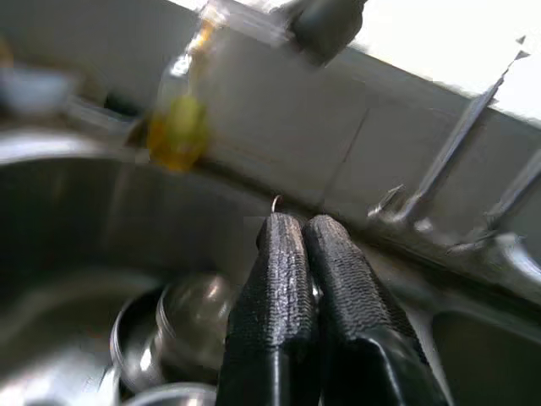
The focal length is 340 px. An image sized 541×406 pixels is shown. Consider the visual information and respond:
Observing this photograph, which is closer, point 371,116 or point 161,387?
point 161,387

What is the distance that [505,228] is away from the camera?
1.187 ft

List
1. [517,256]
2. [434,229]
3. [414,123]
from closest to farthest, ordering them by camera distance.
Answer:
[517,256] < [434,229] < [414,123]

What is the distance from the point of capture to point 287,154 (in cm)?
49.4

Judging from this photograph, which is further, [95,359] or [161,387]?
[95,359]

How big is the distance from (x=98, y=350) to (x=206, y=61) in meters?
0.36

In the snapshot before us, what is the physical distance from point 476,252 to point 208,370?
0.33m

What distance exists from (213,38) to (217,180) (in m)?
0.17

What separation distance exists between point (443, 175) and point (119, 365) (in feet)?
1.31

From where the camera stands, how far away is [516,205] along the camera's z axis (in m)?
0.35

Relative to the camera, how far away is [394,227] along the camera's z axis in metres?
0.38

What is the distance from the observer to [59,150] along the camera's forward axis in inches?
14.95

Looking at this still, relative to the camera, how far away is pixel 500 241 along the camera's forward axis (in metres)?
0.36

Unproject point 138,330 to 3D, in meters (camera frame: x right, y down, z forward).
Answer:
(-0.160, 0.157, 0.417)

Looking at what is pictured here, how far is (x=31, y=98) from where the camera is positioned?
416mm

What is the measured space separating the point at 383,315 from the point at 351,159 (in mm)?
441

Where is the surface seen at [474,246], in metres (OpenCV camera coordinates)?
(0.225, 0.051, 0.377)

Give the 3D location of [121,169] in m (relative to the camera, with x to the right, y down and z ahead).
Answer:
(-0.188, -0.039, 0.435)

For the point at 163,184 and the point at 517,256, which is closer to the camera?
the point at 517,256

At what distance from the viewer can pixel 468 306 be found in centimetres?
43.4

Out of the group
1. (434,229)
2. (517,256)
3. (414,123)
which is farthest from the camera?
(414,123)

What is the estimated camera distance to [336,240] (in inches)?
3.16

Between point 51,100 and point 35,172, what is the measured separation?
116mm
